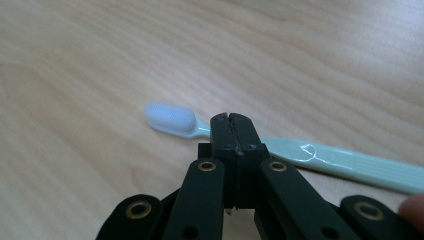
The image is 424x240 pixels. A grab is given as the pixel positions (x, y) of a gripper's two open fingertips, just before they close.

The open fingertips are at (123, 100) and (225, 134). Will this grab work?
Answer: Yes

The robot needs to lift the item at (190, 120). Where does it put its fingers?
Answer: [[122, 112], [220, 126]]

